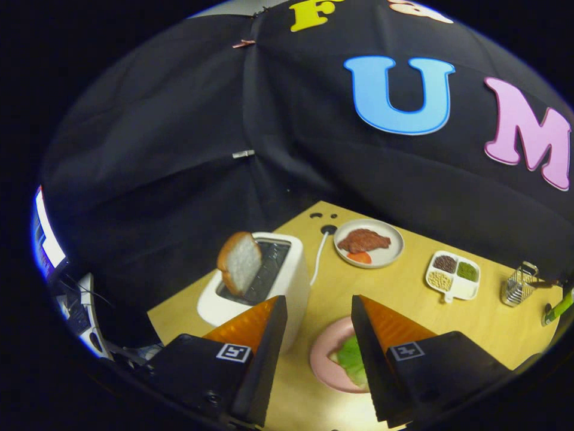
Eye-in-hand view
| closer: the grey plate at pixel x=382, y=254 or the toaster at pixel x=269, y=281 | The toaster |
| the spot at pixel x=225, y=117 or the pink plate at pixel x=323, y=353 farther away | The spot at pixel x=225, y=117 |
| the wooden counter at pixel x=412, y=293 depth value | 340 mm |
